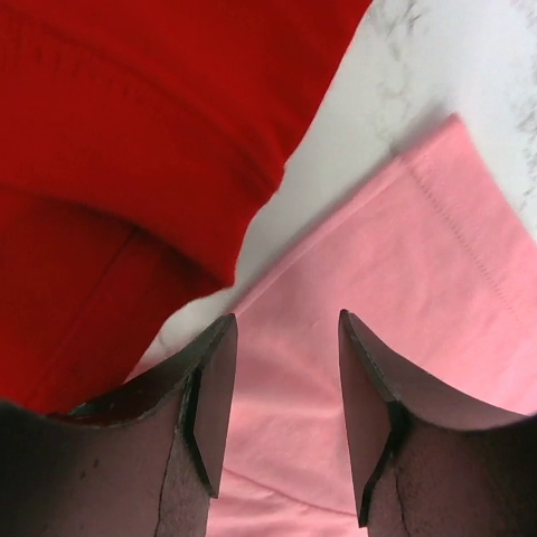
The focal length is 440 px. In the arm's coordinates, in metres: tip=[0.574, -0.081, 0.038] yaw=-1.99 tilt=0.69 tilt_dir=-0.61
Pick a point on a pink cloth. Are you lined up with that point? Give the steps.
Pink cloth: at (426, 254)
Where the gripper would land, going straight down: (278, 308)
Error right in the picture ≈ 0.058 m
Error up in the picture ≈ 0.019 m
Picture right, in the arm's axes = (cos(yaw), sin(yaw)) = (cos(-1.99), sin(-1.99)) = (-0.407, -0.913)
Picture up, in the arm's axes = (-sin(yaw), cos(yaw)) = (0.913, -0.407)
Move = error right * picture right + error up * picture up = 0.058 * (-0.407, -0.913) + 0.019 * (0.913, -0.407) = (-0.006, -0.061) m
New position = tip + move = (0.574, -0.081) + (-0.006, -0.061) = (0.568, -0.142) m
Length of the move = sqrt((-0.006)^2 + (-0.061)^2) = 0.061 m
Lined up (within 0.02 m)? 0.061 >= 0.02, so no
